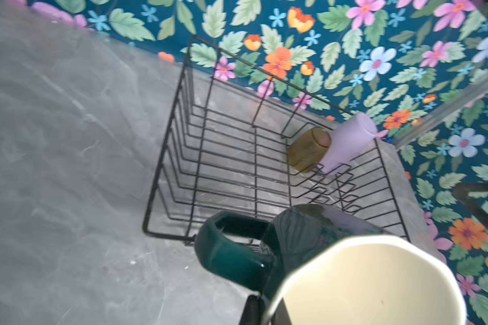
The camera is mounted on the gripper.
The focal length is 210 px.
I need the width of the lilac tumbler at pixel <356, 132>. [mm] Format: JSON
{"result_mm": 72}
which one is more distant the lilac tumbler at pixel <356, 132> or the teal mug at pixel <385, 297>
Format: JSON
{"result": "lilac tumbler"}
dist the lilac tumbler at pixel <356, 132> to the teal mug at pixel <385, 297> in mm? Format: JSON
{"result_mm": 369}
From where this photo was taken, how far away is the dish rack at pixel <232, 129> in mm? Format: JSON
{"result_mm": 463}
